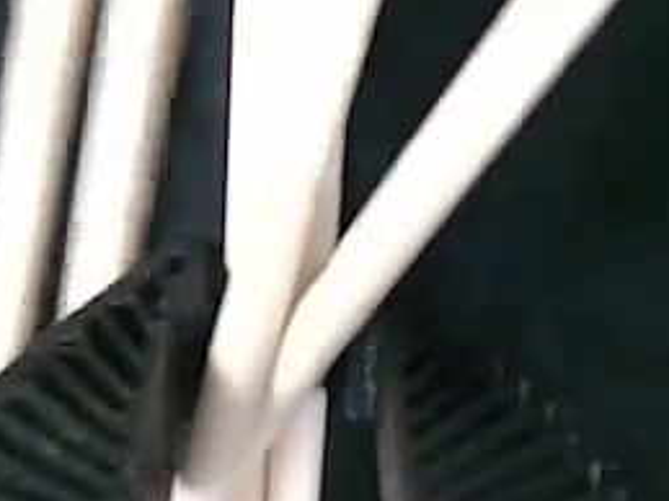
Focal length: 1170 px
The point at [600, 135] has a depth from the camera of 133mm.
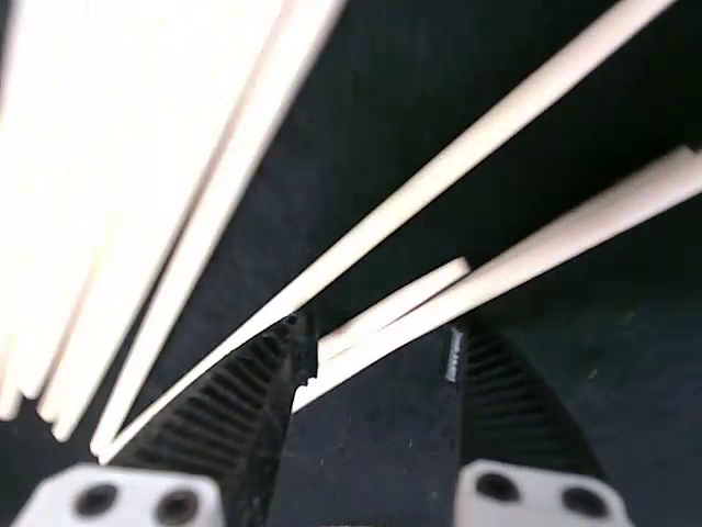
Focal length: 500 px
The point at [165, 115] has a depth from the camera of 93mm.
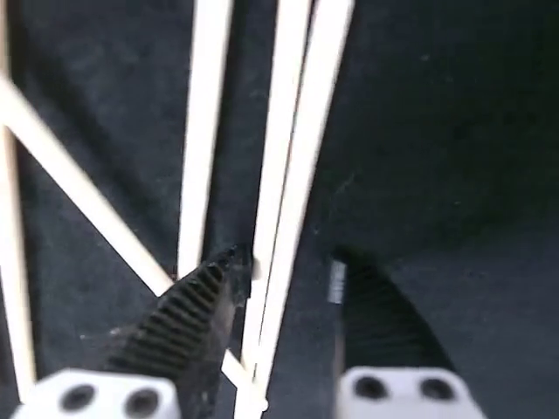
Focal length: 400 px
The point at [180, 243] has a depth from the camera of 124mm.
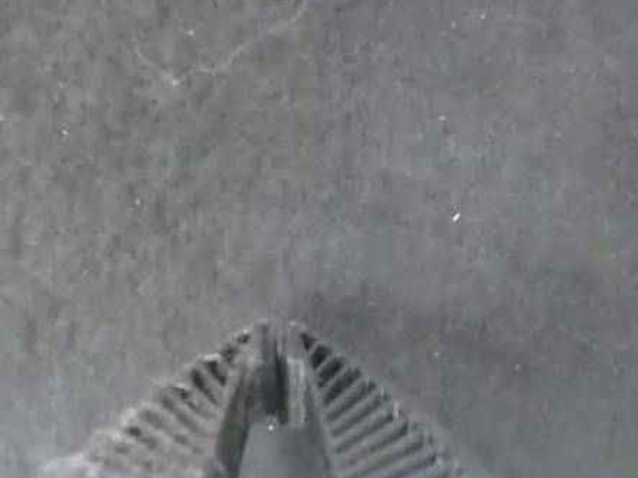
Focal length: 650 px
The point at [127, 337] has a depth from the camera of 134mm.
